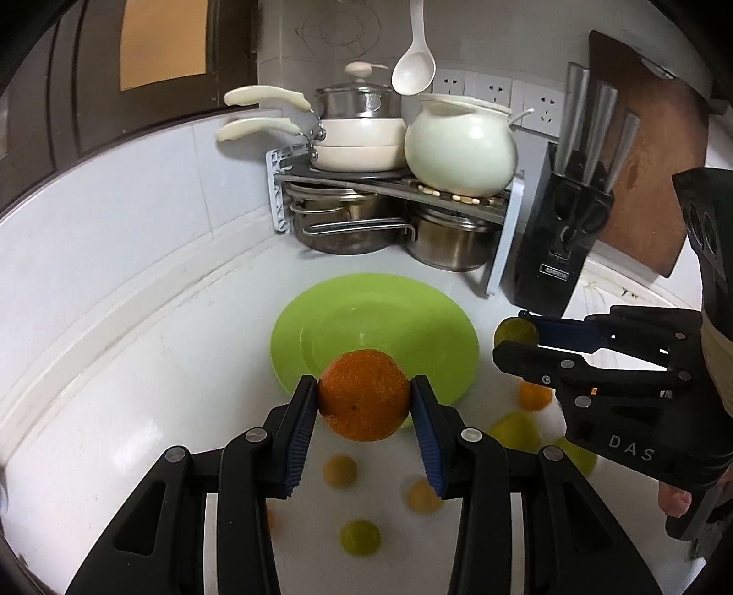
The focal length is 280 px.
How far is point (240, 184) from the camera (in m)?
0.42
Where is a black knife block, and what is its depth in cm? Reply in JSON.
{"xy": [568, 215], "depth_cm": 25.0}
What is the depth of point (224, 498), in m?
0.05
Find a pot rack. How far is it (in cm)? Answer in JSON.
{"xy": [500, 209], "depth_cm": 30.5}
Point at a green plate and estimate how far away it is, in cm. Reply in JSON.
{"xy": [401, 316], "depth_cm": 33.6}
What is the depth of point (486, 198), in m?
0.32
